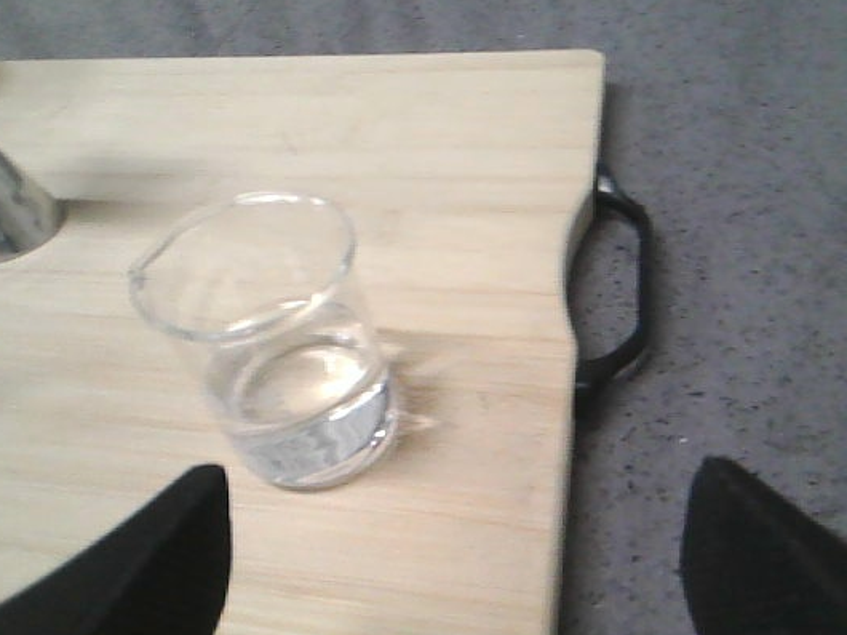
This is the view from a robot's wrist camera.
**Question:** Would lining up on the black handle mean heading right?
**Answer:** yes

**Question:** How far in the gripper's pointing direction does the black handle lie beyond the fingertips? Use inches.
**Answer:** 4.0

